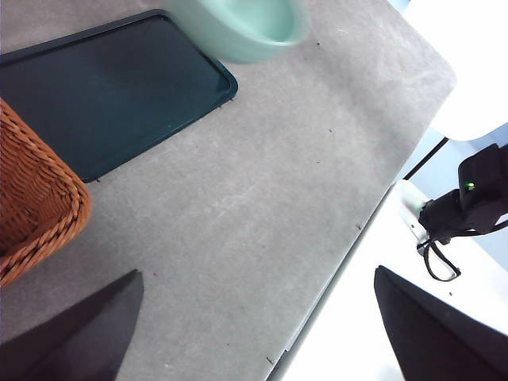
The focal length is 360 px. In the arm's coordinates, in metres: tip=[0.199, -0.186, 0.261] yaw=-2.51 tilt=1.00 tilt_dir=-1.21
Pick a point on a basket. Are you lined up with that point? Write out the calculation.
Basket: pixel (36, 199)
Going straight down, the gripper lands at: (156, 371)
Offset right in the picture ≈ -0.123 m
Offset up in the picture ≈ 0.121 m
Picture right, in the arm's axes = (cos(yaw), sin(yaw)) = (cos(-2.51), sin(-2.51)) = (-0.807, -0.590)
Picture up, in the arm's axes = (-sin(yaw), cos(yaw)) = (0.590, -0.807)
Move = offset right × picture right + offset up × picture up = -0.123 × (-0.807, -0.590) + 0.121 × (0.590, -0.807) = (0.171, -0.025) m
Goal = tip + move = (0.199, -0.186) + (0.171, -0.025) = (0.370, -0.211) m
Length of the move = √(0.171² + (-0.025)²) = 0.173 m
Lined up (within 0.02 m)? 0.173 ≥ 0.02, so no
